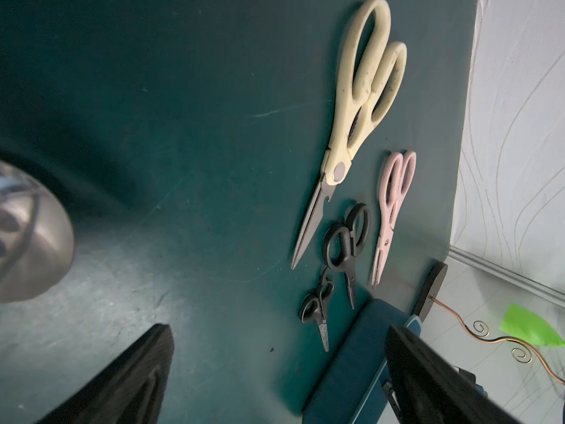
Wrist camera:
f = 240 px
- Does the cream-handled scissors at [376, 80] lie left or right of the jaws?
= right
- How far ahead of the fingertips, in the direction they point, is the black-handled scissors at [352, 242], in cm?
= 14.7
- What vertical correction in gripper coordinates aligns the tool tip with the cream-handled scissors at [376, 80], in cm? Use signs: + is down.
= -8.7
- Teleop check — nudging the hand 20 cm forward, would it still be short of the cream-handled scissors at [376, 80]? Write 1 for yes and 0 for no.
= 0
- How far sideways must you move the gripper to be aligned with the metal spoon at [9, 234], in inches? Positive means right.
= -3.3
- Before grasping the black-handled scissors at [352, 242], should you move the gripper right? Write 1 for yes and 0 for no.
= 1
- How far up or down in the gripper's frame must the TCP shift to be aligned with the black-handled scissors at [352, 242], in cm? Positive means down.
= 5.7
